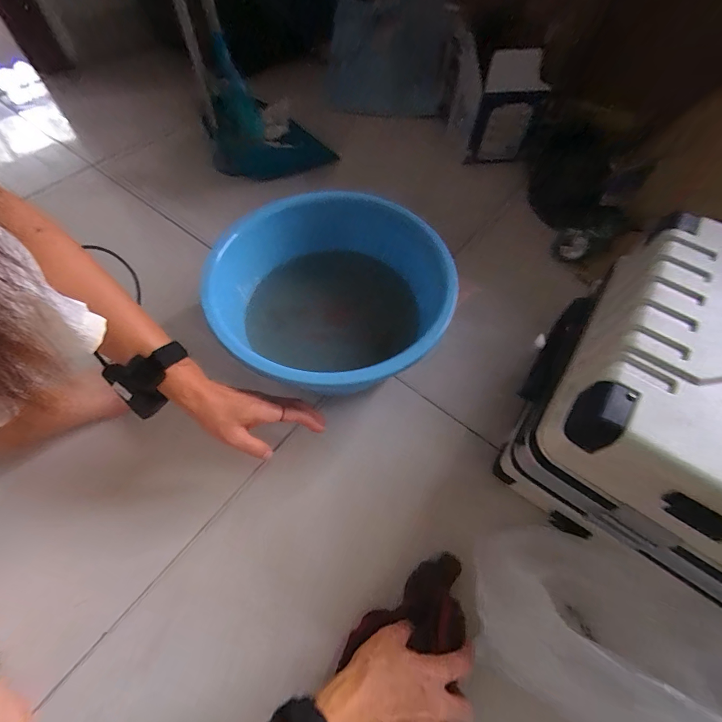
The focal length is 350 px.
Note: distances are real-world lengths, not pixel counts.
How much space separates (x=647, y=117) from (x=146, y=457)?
101.9 cm

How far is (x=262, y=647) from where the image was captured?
0.430 m

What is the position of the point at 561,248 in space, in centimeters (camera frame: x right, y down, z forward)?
(41.1, -23.0, 72.4)

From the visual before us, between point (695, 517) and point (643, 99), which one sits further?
point (643, 99)

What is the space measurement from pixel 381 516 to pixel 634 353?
1.156ft

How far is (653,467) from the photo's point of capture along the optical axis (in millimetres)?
296

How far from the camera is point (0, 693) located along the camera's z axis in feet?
1.189

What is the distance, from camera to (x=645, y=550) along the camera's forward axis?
1.199 ft

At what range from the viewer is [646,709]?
286 millimetres

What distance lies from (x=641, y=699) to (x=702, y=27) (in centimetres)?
65.0

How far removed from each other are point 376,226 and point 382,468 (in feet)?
1.274

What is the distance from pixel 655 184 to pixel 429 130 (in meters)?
0.553

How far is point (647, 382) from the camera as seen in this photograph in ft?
1.027

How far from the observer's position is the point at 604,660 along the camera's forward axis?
0.305 metres

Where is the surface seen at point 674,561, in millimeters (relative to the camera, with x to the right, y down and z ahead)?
(309, 198, 348)

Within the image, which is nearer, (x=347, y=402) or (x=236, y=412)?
(x=236, y=412)

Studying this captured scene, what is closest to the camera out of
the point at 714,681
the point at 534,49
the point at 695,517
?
the point at 695,517

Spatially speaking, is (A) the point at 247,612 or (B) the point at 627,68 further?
(B) the point at 627,68

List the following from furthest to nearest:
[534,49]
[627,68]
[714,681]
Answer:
[534,49] > [627,68] > [714,681]

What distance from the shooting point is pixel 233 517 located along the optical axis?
0.482m

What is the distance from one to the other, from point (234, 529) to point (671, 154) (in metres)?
0.926

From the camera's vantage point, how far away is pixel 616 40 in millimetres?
494

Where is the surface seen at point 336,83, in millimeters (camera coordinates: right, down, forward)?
(-67, -775, 986)
